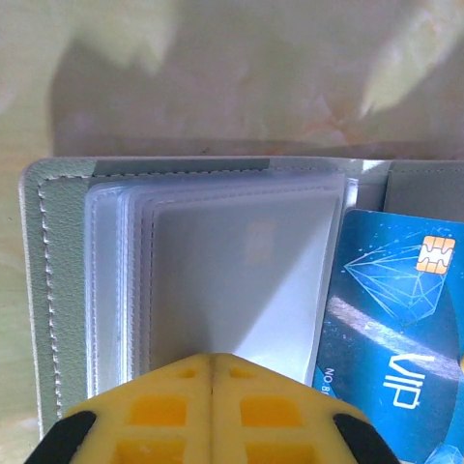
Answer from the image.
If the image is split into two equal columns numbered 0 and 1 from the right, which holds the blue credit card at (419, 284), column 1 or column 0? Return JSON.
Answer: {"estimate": "column 0"}
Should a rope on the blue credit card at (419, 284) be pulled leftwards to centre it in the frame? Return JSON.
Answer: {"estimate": "yes"}
